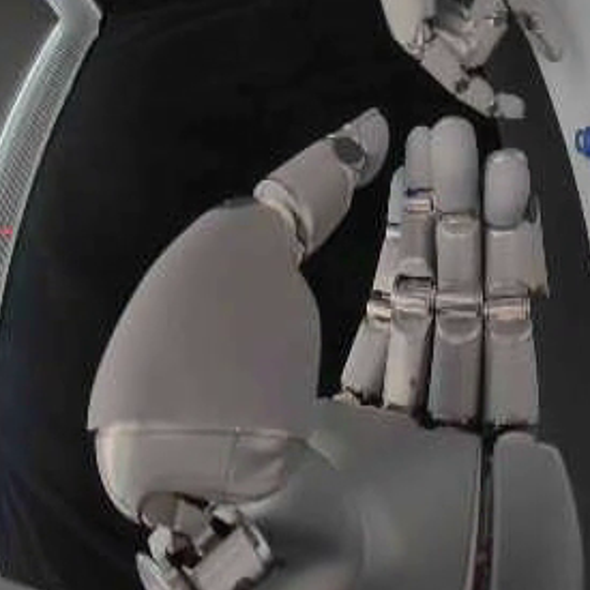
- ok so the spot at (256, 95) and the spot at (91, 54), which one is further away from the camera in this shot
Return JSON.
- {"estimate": "spot at (91, 54)"}
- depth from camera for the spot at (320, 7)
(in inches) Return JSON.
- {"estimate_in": 29.0}
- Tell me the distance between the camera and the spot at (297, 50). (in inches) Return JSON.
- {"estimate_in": 28.8}
